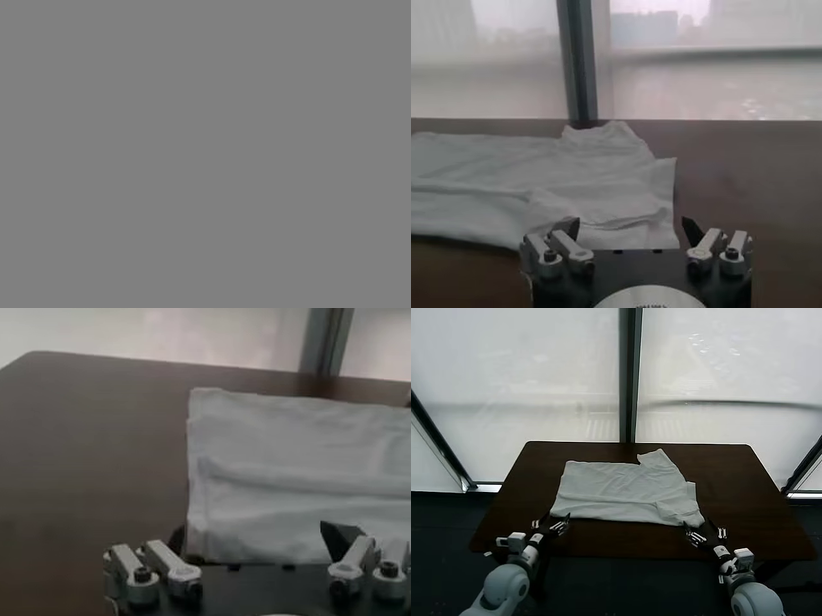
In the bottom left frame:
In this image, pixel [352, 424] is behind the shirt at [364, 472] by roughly 10 cm.
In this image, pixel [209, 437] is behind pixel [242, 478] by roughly 7 cm.
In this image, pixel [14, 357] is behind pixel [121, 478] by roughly 47 cm.
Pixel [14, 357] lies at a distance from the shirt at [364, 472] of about 74 cm.
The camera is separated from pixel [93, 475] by 33 cm.
